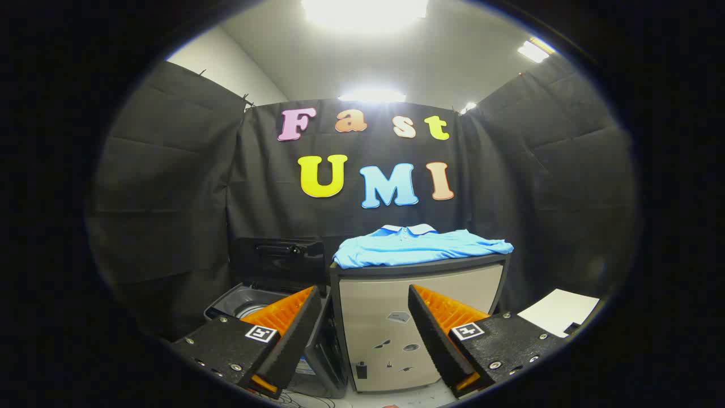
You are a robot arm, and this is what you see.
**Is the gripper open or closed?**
Open.

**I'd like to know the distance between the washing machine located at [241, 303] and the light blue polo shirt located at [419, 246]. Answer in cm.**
65.9 cm

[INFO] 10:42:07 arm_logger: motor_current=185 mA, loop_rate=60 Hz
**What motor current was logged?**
The logged motor current was 185 mA.

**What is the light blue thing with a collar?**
It is a shirt lying on top of the cabinet.

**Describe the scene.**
A fisheye view shows two gripper fingers with orange pads in front of a pale cabinet with a light blue garment laid on top. Black cloth hangs behind it with colorful letters attached, and a dark machine with its lid raised stands to the left. Bright lights shine from the ceiling.

